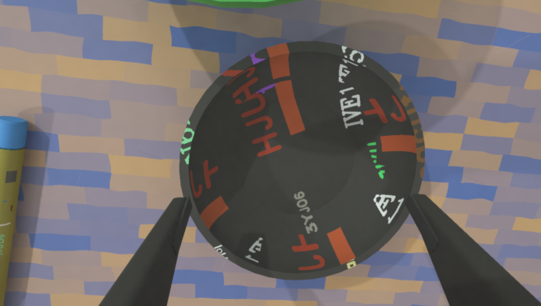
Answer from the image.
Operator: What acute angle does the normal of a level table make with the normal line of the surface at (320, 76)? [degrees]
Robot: Around 47°.
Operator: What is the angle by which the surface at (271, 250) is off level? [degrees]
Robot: Around 57°.
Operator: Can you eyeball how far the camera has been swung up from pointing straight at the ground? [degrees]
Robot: Around 14°.
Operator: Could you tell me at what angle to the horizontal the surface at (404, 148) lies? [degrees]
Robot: Around 68°.
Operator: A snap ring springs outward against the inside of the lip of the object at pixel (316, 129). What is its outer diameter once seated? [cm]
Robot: Around 11.0 centimetres.
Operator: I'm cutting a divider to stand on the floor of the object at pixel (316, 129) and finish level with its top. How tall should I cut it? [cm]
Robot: Around 2.8 centimetres.
